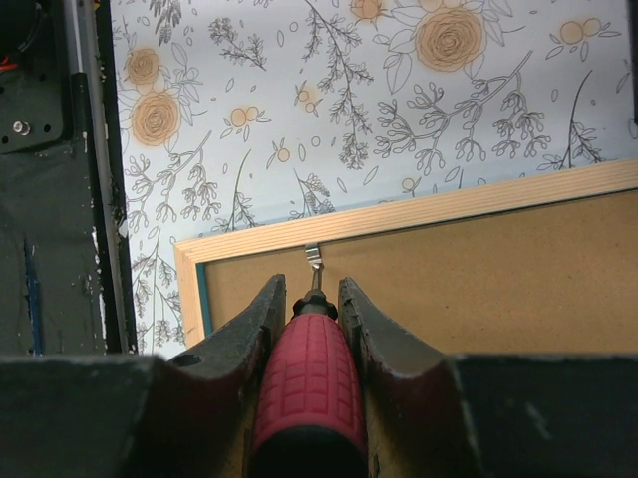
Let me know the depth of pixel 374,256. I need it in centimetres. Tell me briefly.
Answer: The camera sees pixel 374,256 at a depth of 22.6 centimetres.
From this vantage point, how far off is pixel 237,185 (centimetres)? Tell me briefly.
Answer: Pixel 237,185 is at a depth of 26.0 centimetres.
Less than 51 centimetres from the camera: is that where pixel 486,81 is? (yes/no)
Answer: yes
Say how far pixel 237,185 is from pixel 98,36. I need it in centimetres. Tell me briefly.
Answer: Pixel 237,185 and pixel 98,36 are 18.2 centimetres apart.
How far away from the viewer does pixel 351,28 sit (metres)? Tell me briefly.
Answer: In camera coordinates, pixel 351,28 has a depth of 0.245 metres.
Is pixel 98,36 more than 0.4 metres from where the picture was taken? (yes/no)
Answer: no
